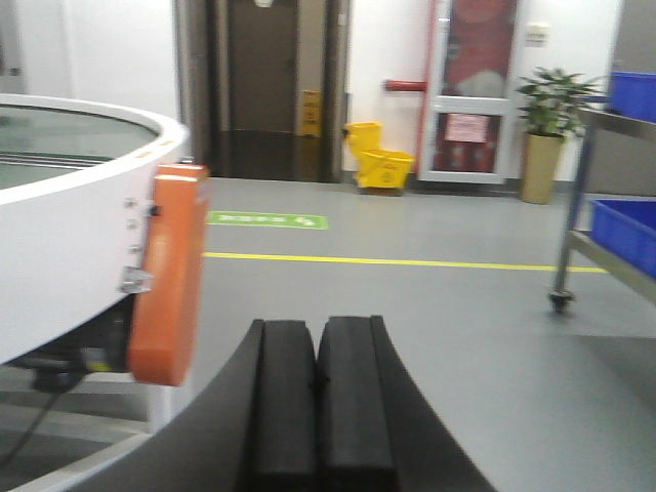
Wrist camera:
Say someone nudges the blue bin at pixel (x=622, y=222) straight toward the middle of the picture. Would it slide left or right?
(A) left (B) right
A
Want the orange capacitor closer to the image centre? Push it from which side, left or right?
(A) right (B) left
B
